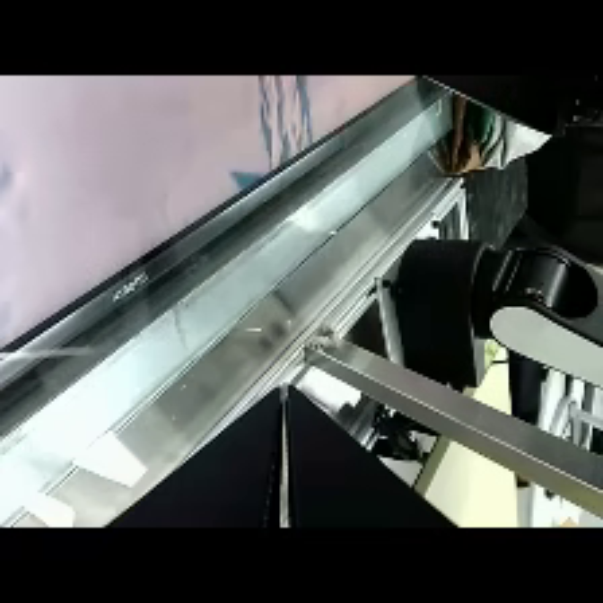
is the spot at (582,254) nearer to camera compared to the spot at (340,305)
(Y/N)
N
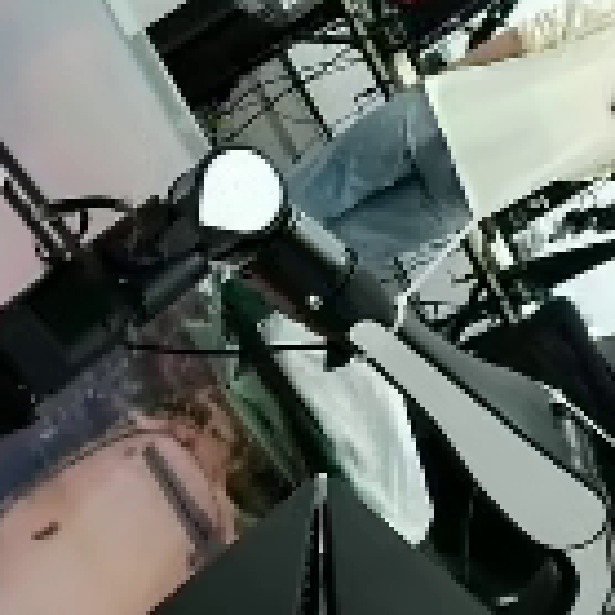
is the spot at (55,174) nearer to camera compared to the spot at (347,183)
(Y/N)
Y
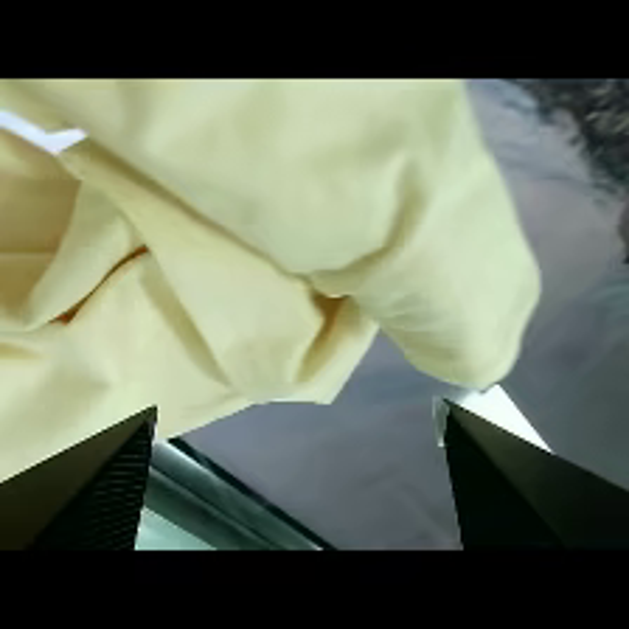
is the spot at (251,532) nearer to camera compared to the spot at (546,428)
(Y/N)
Y
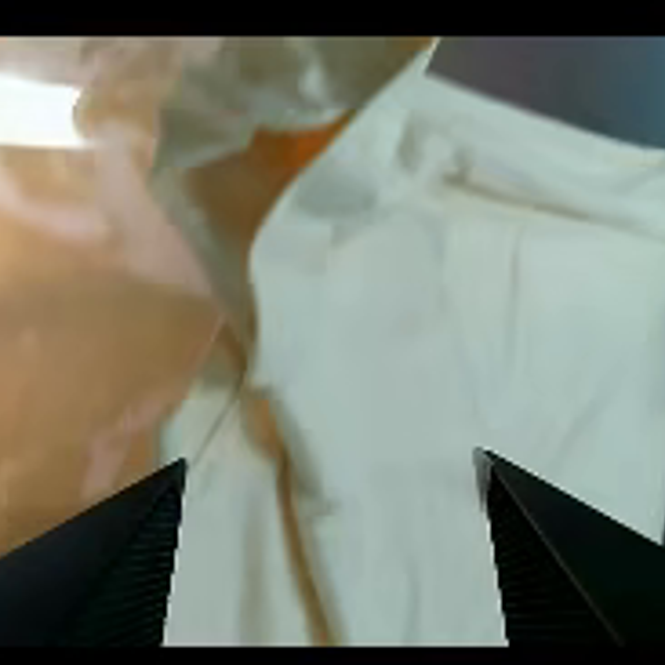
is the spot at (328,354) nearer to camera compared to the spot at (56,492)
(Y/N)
N
